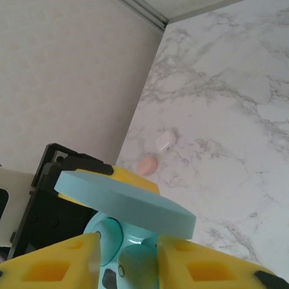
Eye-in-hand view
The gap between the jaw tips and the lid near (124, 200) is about 3 cm.
